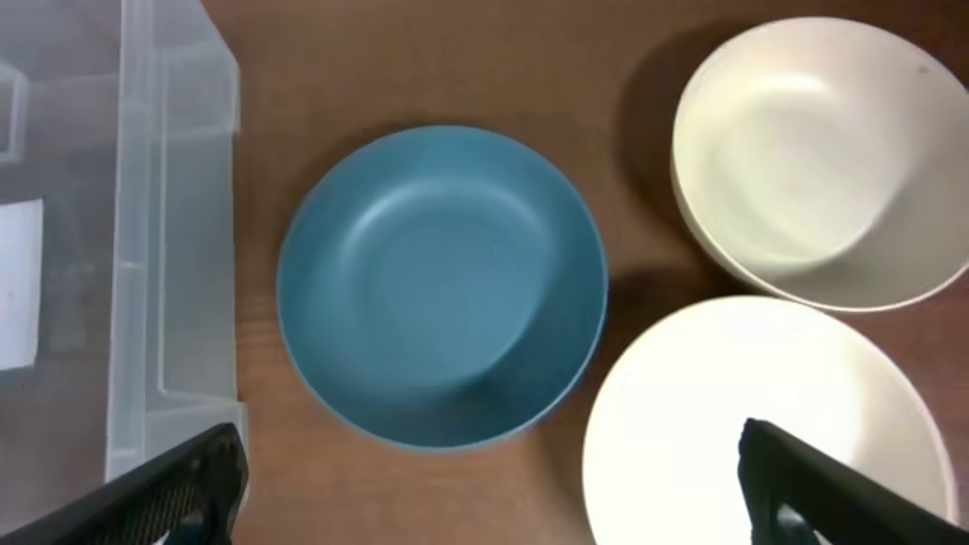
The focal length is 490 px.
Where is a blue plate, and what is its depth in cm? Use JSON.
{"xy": [441, 288], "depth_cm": 35.0}
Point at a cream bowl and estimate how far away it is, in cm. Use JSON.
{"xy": [810, 152], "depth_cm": 36.7}
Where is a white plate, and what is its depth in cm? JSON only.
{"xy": [676, 421], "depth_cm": 32.3}
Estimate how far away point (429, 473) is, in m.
0.324
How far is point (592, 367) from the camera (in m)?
0.337
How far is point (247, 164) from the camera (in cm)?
37.4
